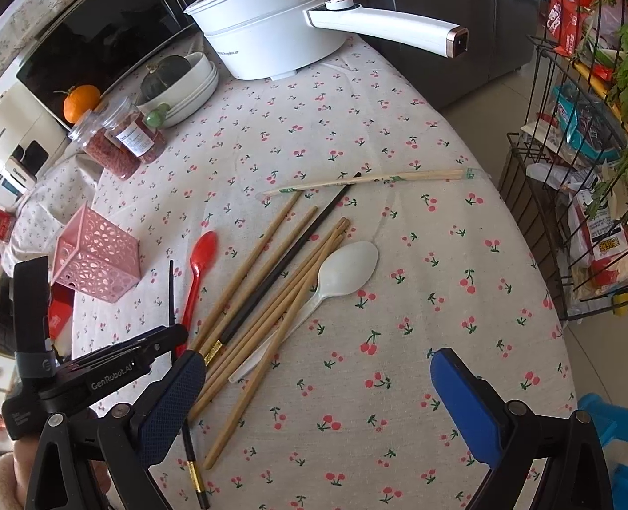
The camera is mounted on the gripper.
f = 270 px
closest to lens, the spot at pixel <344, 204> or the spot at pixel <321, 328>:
The spot at pixel <321, 328>.
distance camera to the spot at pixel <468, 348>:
16.2 cm.
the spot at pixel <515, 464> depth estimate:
3.7 cm.
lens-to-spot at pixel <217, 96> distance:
40.6 cm.
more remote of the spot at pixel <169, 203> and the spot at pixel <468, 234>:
The spot at pixel <169, 203>.
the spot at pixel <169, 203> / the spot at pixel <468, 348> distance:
36.5 cm.
